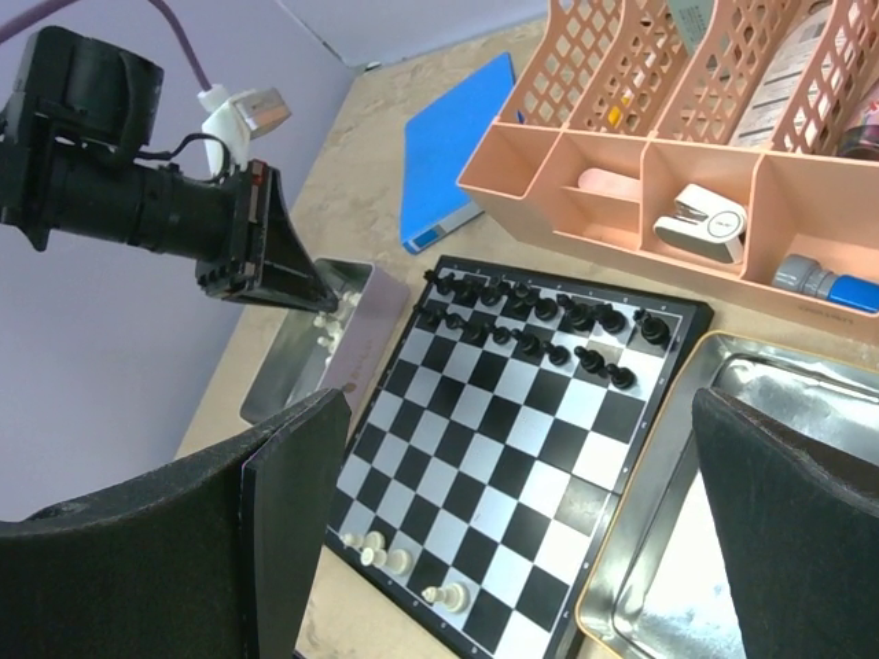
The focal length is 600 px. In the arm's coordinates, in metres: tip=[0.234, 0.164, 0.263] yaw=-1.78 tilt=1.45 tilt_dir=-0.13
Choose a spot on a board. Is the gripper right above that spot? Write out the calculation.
Board: at (499, 435)
Going straight down, the gripper lands at: (773, 556)
Error right in the picture: about -0.178 m
Error up in the picture: about 0.104 m
Picture right, in the arm's axes = (cos(yaw), sin(yaw)) = (cos(-1.78), sin(-1.78)) = (-0.208, -0.978)
Picture up, in the arm's axes = (-sin(yaw), cos(yaw)) = (0.978, -0.208)
Move = error right * picture right + error up * picture up = -0.178 * (-0.208, -0.978) + 0.104 * (0.978, -0.208) = (0.139, 0.152) m
New position = tip + move = (0.234, 0.164) + (0.139, 0.152) = (0.373, 0.316) m
Distance to move = sqrt(0.139^2 + 0.152^2) = 0.206 m
Lined up (within 0.02 m)? 0.206 >= 0.02, so no
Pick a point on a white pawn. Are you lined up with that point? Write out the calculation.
White pawn: at (451, 593)
Going straight down, the gripper lands at: (773, 556)
Error right in the picture: about -0.213 m
Error up in the picture: about -0.005 m
Picture right, in the arm's axes = (cos(yaw), sin(yaw)) = (cos(-1.78), sin(-1.78)) = (-0.208, -0.978)
Picture up, in the arm's axes = (-sin(yaw), cos(yaw)) = (0.978, -0.208)
Move = error right * picture right + error up * picture up = -0.213 * (-0.208, -0.978) + (-0.005) * (0.978, -0.208) = (0.039, 0.209) m
New position = tip + move = (0.234, 0.164) + (0.039, 0.209) = (0.273, 0.373) m
Distance to move = sqrt(0.039^2 + 0.209^2) = 0.213 m
Lined up (within 0.02 m)? 0.213 >= 0.02, so no
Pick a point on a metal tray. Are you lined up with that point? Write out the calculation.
Metal tray: at (657, 611)
Going straight down, the gripper lands at: (773, 556)
Error right in the picture: about -0.073 m
Error up in the picture: about -0.024 m
Picture right, in the arm's axes = (cos(yaw), sin(yaw)) = (cos(-1.78), sin(-1.78)) = (-0.208, -0.978)
Picture up, in the arm's axes = (-sin(yaw), cos(yaw)) = (0.978, -0.208)
Move = error right * picture right + error up * picture up = -0.073 * (-0.208, -0.978) + (-0.024) * (0.978, -0.208) = (-0.008, 0.076) m
New position = tip + move = (0.234, 0.164) + (-0.008, 0.076) = (0.226, 0.240) m
Distance to move = sqrt((-0.008)^2 + 0.076^2) = 0.076 m
Lined up (within 0.02 m)? 0.076 >= 0.02, so no
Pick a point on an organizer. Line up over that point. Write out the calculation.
Organizer: at (624, 103)
Going straight down, the gripper lands at: (773, 556)
Error right in the picture: about -0.039 m
Error up in the picture: about 0.368 m
Picture right, in the arm's axes = (cos(yaw), sin(yaw)) = (cos(-1.78), sin(-1.78)) = (-0.208, -0.978)
Picture up, in the arm's axes = (-sin(yaw), cos(yaw)) = (0.978, -0.208)
Move = error right * picture right + error up * picture up = -0.039 * (-0.208, -0.978) + 0.368 * (0.978, -0.208) = (0.368, -0.038) m
New position = tip + move = (0.234, 0.164) + (0.368, -0.038) = (0.602, 0.126) m
Distance to move = sqrt(0.368^2 + (-0.038)^2) = 0.370 m
Lined up before moving (within 0.02 m)? 0.370 >= 0.02, so no
